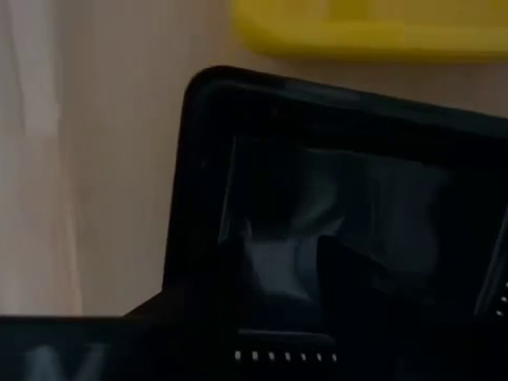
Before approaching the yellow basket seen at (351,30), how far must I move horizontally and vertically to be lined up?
0.4 inches to the right and 2.5 inches up
